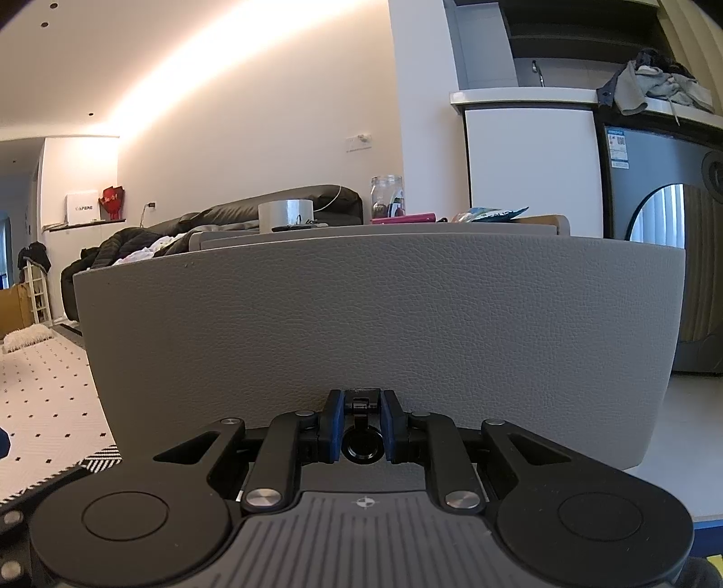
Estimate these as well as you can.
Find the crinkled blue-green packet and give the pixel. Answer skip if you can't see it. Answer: (x=492, y=212)
